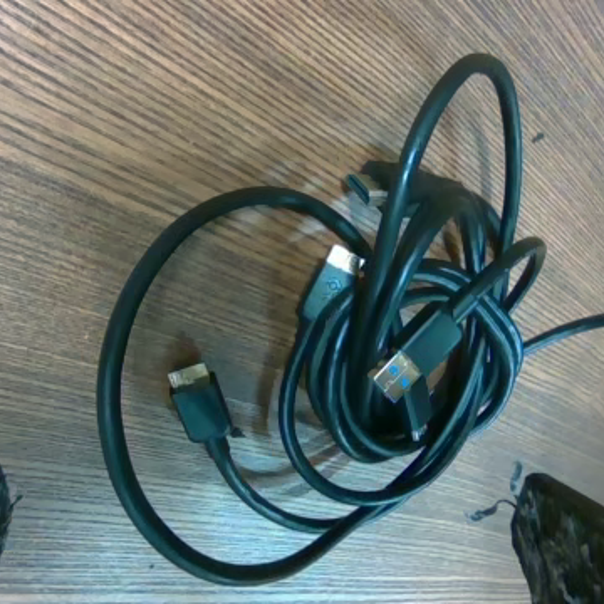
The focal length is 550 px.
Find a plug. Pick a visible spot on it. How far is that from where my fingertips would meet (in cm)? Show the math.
Where the fingertips would meet: at (263, 496), depth: about 9.5 cm
Plug: at (198, 401), depth: about 16.8 cm
Ahead = object depth - fingertip depth = 16.8 - 9.5 = 7.3 cm
Right of the fingertips: about -2.1 cm
Down from the fingertips: about -0.3 cm
Straight-line distance = sqrt(ahead^2 + right^2 + down^2) = sqrt(7.3^2 + (-2.1)^2 + (-0.3)^2) = 7.6 cm
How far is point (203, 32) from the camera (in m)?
0.145
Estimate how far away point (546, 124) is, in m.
0.228
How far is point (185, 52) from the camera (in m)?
0.145
